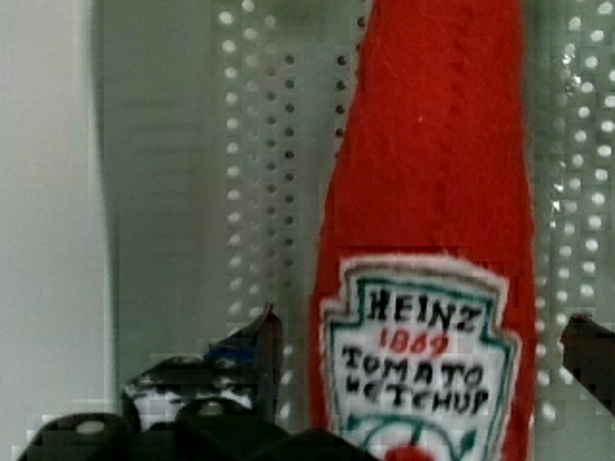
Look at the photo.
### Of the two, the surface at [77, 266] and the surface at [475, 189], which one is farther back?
the surface at [77, 266]

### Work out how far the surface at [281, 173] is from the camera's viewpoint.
approximately 195 millimetres

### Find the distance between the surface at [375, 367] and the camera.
approximately 158 millimetres

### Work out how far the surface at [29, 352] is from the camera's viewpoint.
approximately 200 millimetres

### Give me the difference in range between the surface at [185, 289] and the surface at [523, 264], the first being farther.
approximately 38 millimetres

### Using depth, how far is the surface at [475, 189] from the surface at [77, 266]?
approximately 130 millimetres

